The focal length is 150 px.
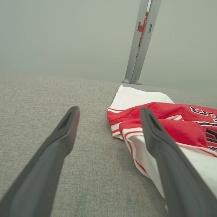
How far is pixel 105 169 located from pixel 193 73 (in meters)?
0.736

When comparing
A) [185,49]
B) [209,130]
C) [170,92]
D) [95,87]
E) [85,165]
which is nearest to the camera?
[85,165]

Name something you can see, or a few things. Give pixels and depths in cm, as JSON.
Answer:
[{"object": "slim grey metal post", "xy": [141, 42], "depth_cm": 63.5}, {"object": "plain pale grey wall", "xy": [32, 36], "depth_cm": 59.1}]

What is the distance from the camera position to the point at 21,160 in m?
0.180

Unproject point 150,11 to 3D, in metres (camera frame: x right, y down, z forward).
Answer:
(0.168, -0.384, 0.565)

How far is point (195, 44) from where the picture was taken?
25.40 inches

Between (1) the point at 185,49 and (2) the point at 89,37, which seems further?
(1) the point at 185,49

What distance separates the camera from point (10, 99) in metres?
0.279

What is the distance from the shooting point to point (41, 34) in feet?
1.933

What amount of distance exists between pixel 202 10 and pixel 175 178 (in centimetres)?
74.5

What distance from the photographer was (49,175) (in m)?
0.064

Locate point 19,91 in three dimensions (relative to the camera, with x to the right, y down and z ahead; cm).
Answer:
(-18.7, -3.5, 30.1)

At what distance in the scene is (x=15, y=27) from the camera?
1.861ft

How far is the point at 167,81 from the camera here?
75.3cm

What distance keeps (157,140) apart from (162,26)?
66.3 cm

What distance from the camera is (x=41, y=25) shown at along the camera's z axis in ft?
1.869

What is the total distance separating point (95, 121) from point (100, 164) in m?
0.079

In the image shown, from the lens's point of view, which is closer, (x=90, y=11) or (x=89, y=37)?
(x=90, y=11)
